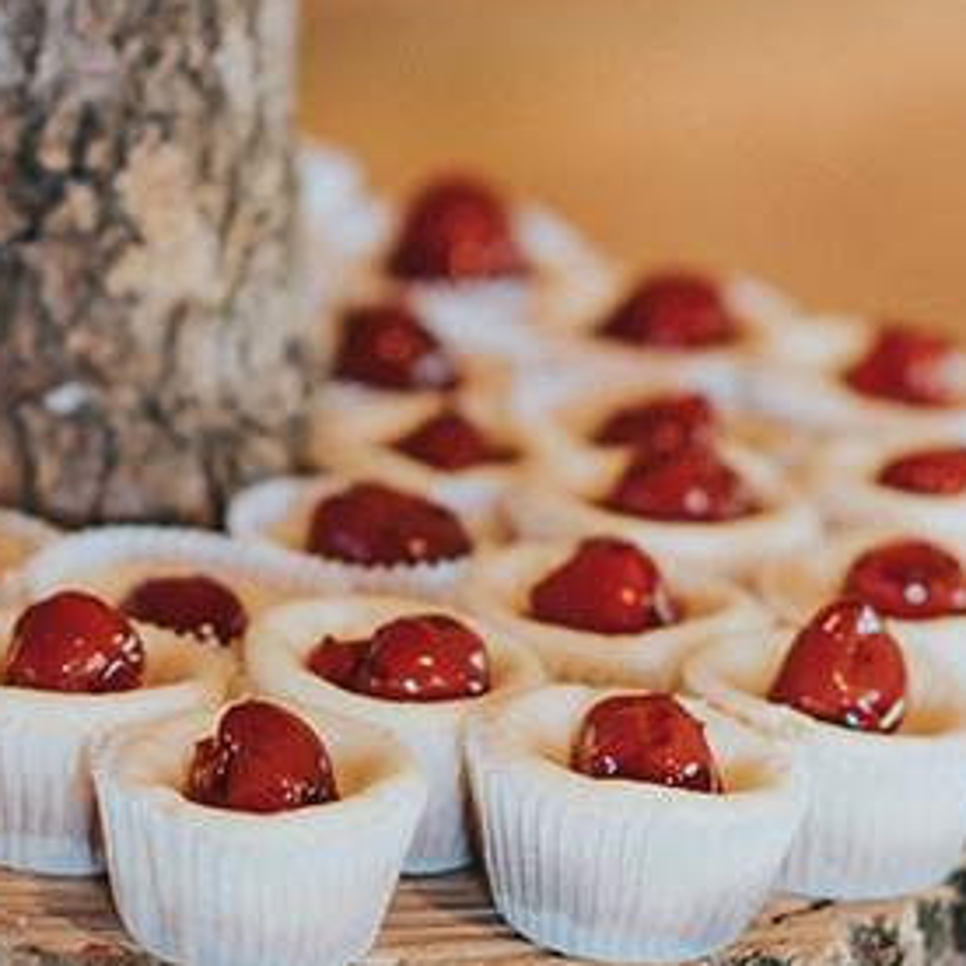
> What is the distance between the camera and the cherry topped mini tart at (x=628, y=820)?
The camera is 87.0 centimetres from the cherry topped mini tart at (x=628, y=820).
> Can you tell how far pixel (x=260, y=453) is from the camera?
Estimated at 99.4 centimetres.
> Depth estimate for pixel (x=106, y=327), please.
96.6 centimetres.
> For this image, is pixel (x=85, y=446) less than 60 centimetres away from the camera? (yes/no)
No.
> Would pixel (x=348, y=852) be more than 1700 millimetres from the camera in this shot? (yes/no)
No.
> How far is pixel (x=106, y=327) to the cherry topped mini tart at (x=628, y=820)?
Best guess: 15.0 centimetres.
